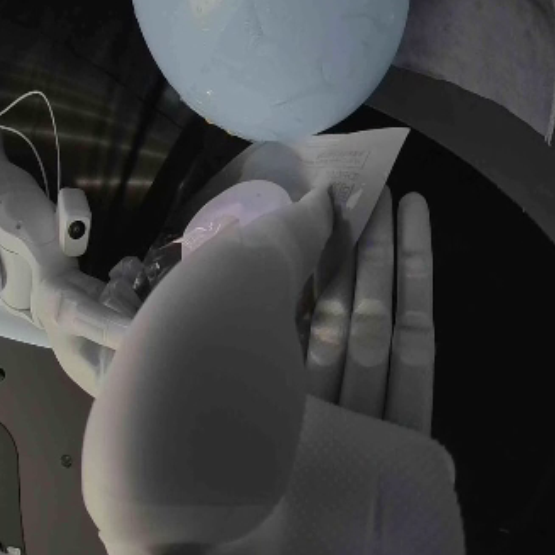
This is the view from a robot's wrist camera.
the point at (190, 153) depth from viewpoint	114 cm
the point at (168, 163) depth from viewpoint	111 cm
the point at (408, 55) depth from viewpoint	16 cm
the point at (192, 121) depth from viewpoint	106 cm
